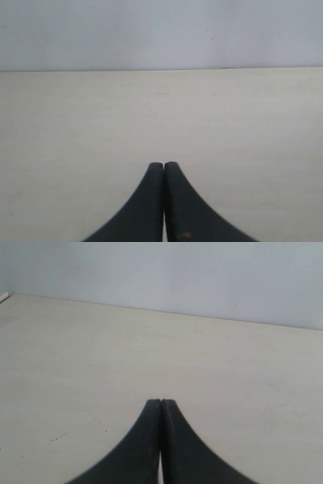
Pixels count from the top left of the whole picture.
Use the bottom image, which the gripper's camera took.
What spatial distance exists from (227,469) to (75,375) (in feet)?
1.263

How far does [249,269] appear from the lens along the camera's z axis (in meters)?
0.606

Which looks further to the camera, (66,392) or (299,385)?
(299,385)

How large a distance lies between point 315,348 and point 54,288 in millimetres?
670

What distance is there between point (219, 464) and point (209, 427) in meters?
0.302

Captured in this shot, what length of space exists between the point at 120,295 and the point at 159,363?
0.272 m

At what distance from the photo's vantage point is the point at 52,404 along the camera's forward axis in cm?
35.8

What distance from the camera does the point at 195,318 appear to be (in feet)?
2.214

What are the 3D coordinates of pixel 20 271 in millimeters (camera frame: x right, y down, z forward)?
(-349, -202, 628)

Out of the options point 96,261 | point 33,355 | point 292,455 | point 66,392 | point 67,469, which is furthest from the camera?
point 96,261

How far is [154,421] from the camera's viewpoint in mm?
93

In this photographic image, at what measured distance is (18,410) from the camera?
0.343 meters

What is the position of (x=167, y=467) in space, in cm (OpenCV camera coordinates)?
(0.2, 3.9, 8.3)

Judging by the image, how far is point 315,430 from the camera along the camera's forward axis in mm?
375

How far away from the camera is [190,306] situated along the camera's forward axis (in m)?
0.670

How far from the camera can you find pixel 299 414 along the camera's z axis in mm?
400

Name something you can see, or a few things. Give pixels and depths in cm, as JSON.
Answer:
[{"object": "bare tabletop", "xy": [101, 352], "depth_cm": 48.0}]

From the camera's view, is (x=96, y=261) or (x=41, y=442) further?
(x=96, y=261)
